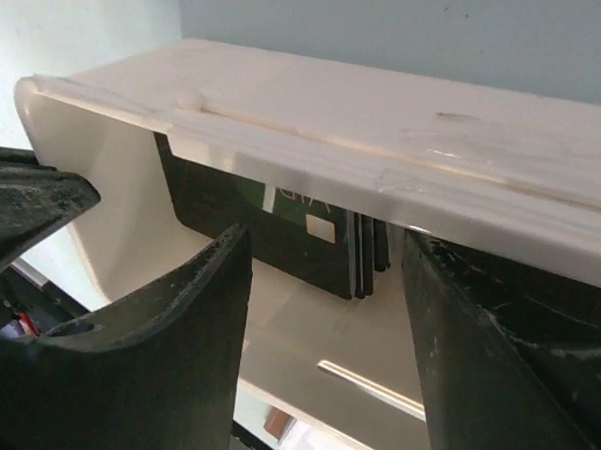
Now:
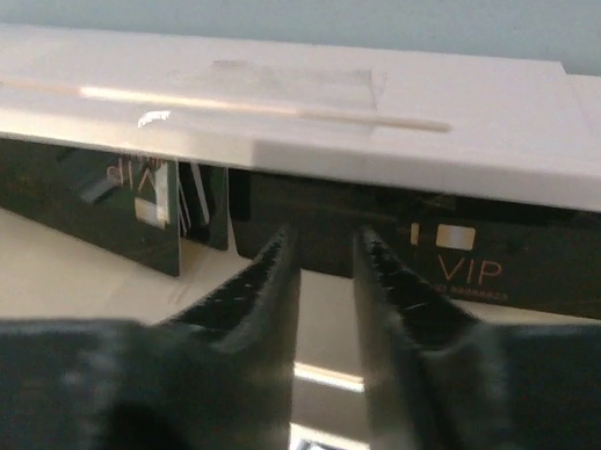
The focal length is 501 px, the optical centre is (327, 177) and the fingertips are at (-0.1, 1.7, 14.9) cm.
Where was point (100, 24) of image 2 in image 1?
[301, 50]
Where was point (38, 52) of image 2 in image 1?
[252, 80]
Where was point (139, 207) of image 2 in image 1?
[311, 223]
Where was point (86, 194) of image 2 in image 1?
[262, 205]
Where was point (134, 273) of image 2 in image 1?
[299, 290]
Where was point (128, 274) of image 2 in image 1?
[293, 291]
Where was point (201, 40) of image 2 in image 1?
[405, 81]
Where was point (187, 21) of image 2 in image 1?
[393, 59]
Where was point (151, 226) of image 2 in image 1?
[322, 241]
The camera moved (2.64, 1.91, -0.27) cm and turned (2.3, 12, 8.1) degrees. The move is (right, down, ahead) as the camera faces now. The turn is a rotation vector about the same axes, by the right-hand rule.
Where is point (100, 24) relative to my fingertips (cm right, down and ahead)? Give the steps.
In image 1: (301, 50)
Lens distortion: small
Without the rotation = (301, 50) rotated by (-2.3, -12, -8.1) degrees = (177, 80)
Parallax in x = 177 − 100 = 77 px
Pixels from centre = 177 − 327 = -150 px
Depth = (focal length × move right − pixels from centre × move ahead) / parallax = (501 × 2.64 − (-150) × (-0.27)) / 77 = (1322.64 − 40.5) / 77 = 1282.14 / 77 = 16.7 cm
Right of the camera = (x − centre x) × depth / focal length = (100 − 327) × 16.7 / 501 = -7.6 cm
Down from the camera = (y − centre y) × depth / focal length = (24 − 177) × 16.7 / 501 = -5.1 cm
Offset = (right, down, depth) − fingertips = (-7.6, -5.1, 16.7) − (-0.1, 1.7, 14.9) = (-7.5, -6.8, 1.8) cm
Would the fingertips close on that exact spot? no
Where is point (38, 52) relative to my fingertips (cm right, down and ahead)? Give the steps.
In image 1: (252, 80)
Lens distortion: small
Without the rotation = (252, 80) rotated by (-2.3, -12, -8.1) degrees = (128, 115)
Parallax in x = 128 − 38 = 90 px
Pixels from centre = 128 − 327 = -199 px
Depth = (focal length × move right − pixels from centre × move ahead) / parallax = (501 × 2.64 − (-199) × (-0.27)) / 90 = (1322.64 − 53.73) / 90 = 1268.91 / 90 = 14.1 cm
Right of the camera = (x − centre x) × depth / focal length = (38 − 327) × 14.1 / 501 = -8.1 cm
Down from the camera = (y − centre y) × depth / focal length = (52 − 177) × 14.1 / 501 = -3.5 cm
Offset = (right, down, depth) − fingertips = (-8.1, -3.5, 14.1) − (-0.1, 1.7, 14.9) = (-8.0, -5.2, -0.8) cm
Would the fingertips close on that exact spot? no
